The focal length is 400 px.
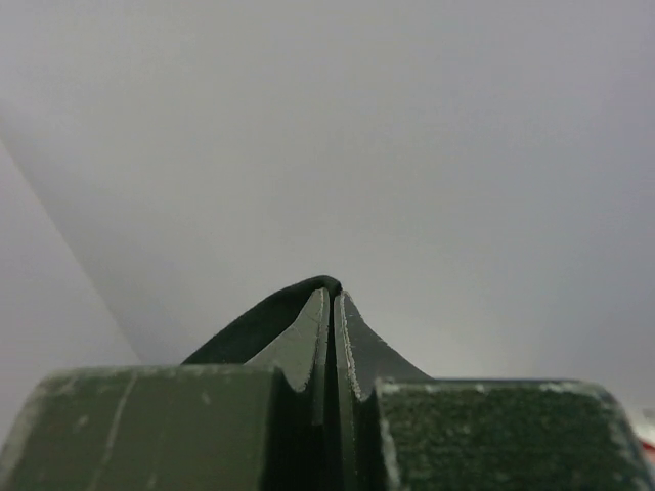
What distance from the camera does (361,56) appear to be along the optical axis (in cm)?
54.0

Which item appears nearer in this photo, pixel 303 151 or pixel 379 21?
pixel 379 21

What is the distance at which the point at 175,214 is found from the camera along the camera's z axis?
0.768 m

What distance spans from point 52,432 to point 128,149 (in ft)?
2.619

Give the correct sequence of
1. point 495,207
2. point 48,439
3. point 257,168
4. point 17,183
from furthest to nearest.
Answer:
point 17,183
point 257,168
point 495,207
point 48,439

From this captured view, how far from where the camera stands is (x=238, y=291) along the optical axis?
83.0 centimetres

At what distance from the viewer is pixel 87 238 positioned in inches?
34.37

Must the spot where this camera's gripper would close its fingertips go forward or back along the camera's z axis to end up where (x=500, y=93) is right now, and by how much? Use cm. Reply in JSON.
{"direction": "forward", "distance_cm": 36.8}

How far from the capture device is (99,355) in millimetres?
970

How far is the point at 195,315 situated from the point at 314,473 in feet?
2.957

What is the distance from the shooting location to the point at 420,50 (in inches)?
20.33

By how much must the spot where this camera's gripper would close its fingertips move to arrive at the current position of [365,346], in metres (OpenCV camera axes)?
(0.008, 0.004, -0.056)

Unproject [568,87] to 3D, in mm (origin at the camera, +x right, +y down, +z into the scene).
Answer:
(288, -204, 492)

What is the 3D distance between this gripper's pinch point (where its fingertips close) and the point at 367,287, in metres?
0.594

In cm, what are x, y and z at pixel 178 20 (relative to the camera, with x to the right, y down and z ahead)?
(-22.9, -33.7, 58.1)

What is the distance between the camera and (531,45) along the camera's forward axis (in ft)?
1.576

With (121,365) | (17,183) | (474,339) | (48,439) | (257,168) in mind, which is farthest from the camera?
(121,365)

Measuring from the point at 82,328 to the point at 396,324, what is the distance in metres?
0.730

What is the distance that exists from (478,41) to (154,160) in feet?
1.827

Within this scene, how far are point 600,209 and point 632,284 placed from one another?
144 mm

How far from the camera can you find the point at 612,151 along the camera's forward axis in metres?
0.517

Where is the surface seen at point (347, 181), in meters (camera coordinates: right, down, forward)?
(0.019, -0.112, 0.640)

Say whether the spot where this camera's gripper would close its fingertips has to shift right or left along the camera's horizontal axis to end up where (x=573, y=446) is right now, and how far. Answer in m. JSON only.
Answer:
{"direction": "right", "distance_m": 0.019}

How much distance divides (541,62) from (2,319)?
1024 millimetres

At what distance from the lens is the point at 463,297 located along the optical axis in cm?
69.6

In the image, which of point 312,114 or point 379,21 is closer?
point 379,21

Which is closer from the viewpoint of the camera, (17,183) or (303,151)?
(303,151)
